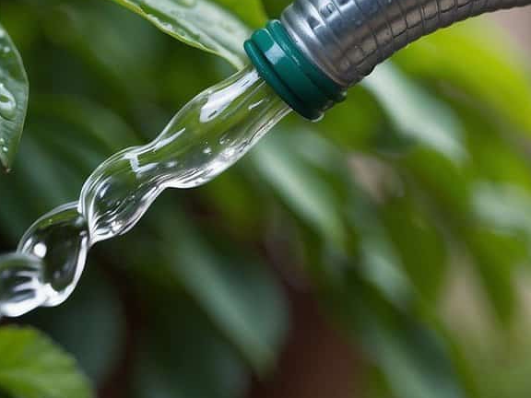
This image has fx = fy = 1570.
The longest visible dimension of the teal hose fitting is 2.8 cm.
